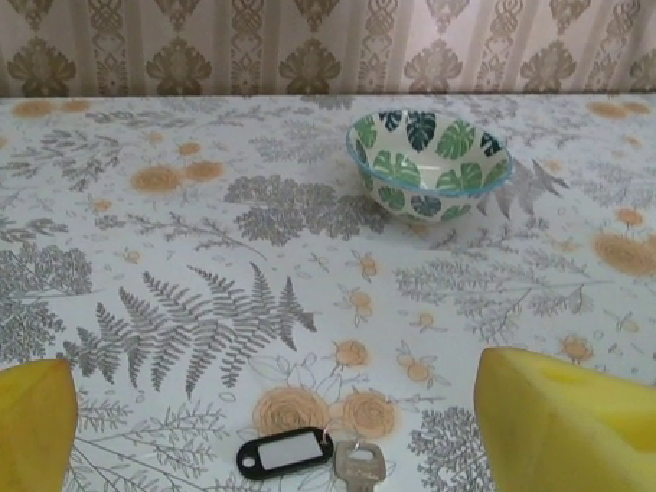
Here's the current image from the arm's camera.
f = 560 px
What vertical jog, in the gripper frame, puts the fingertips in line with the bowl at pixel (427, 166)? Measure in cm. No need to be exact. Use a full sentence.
The up/down offset of the bowl at pixel (427, 166) from the tool axis, in the gripper's own frame, is 13 centimeters down.
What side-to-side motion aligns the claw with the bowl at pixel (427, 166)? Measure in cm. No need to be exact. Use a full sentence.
The left/right gap between the gripper fingers and the bowl at pixel (427, 166) measures 13 centimeters to the right.
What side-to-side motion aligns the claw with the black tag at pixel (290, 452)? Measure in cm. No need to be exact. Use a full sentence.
The left/right gap between the gripper fingers and the black tag at pixel (290, 452) measures 1 centimeter to the right.
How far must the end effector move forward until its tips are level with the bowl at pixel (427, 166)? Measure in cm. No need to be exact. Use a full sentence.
Along where the gripper points, the separation between its tips and the bowl at pixel (427, 166) is 36 centimeters.
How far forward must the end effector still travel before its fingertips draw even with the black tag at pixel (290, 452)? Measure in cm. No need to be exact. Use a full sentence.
In the pointing direction, the distance still to close between the jaws and the black tag at pixel (290, 452) is 12 centimeters.
